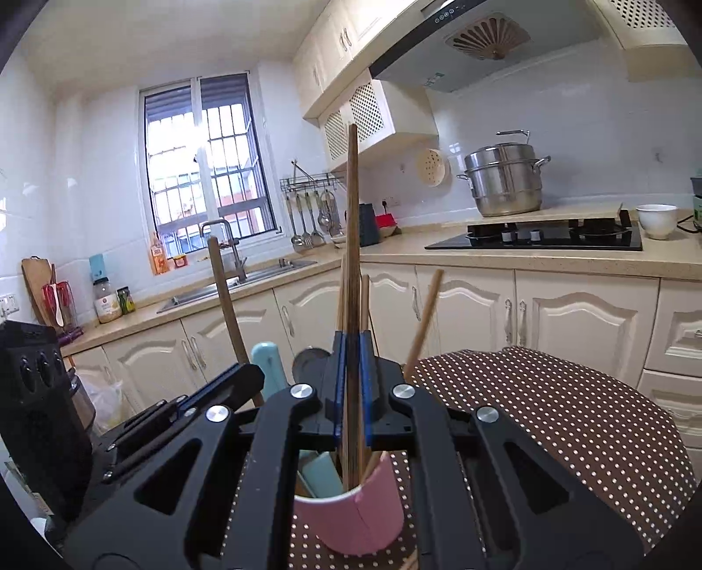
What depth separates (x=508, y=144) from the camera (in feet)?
2.30

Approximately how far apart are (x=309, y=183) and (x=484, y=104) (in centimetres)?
120.2

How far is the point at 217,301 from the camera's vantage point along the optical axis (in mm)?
999

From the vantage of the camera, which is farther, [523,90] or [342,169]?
[342,169]

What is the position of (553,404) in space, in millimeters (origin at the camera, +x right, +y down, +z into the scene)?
(236, 157, 222)

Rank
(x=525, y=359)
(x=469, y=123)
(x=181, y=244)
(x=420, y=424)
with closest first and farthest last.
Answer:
1. (x=420, y=424)
2. (x=525, y=359)
3. (x=469, y=123)
4. (x=181, y=244)

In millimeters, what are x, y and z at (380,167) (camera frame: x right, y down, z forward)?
(201, -730, 1803)

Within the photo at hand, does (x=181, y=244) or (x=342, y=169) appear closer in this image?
(x=181, y=244)

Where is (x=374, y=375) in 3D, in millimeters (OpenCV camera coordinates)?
(8, 35, 86)

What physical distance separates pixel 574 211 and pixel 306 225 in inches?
59.94

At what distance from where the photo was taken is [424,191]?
1551 millimetres

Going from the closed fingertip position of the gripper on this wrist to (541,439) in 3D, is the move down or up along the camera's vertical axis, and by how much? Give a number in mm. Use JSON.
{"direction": "down", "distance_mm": 136}

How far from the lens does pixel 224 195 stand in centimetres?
161.7

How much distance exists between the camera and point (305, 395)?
0.07m

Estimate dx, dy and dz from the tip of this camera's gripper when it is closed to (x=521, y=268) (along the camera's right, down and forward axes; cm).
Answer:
(42.5, -4.5, 45.2)

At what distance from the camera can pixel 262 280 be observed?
1.15 m

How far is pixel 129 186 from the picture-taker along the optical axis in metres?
1.19

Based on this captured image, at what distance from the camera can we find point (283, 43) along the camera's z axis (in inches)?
53.13

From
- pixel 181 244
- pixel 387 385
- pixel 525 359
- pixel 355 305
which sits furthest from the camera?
pixel 181 244

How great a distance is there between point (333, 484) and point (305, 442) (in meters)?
0.14

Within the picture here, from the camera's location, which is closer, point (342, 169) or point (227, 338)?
point (227, 338)

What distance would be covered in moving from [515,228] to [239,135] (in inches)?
70.44

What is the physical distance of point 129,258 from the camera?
120.3 cm

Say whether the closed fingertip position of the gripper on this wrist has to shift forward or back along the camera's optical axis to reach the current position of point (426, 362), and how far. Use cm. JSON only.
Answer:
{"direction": "forward", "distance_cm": 27.7}

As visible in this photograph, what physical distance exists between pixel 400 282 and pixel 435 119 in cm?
94.9

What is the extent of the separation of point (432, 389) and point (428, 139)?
1396 mm

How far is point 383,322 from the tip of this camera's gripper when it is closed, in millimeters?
1161
